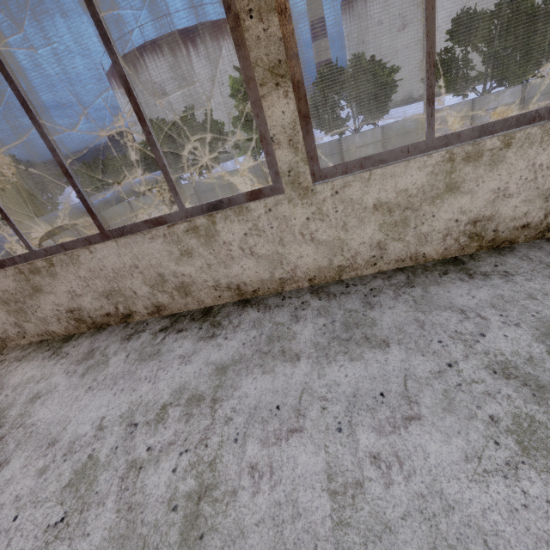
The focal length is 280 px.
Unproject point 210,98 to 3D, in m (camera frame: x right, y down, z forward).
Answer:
(-17.19, -46.80, 72.88)

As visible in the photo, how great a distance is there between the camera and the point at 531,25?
1634 centimetres

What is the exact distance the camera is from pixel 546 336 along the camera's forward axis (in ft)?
4.44

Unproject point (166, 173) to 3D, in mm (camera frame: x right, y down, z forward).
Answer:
(-776, -727, 1963)

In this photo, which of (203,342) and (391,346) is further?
(203,342)

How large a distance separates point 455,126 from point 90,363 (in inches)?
951

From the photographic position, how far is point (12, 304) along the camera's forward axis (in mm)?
2631

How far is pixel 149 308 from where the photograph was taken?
2.56m

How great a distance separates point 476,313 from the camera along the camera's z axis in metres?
1.60

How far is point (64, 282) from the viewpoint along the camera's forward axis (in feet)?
8.09

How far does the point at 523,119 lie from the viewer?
1.68 meters

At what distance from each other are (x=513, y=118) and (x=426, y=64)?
25.4 inches

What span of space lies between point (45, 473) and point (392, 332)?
2067mm

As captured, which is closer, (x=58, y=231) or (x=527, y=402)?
(x=527, y=402)

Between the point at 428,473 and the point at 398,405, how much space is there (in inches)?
11.2

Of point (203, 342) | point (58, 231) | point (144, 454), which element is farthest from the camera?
point (58, 231)

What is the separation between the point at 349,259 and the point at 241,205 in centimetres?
94

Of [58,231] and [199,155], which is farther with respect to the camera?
[199,155]

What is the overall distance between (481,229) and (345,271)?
1009mm

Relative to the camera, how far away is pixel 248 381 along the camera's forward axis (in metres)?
1.62

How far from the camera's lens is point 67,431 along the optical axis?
1681 millimetres

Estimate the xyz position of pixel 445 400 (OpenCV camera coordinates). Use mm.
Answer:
(762, 559, 1229)

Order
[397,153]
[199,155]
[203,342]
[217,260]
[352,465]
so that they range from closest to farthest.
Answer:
[352,465] < [397,153] < [203,342] < [217,260] < [199,155]
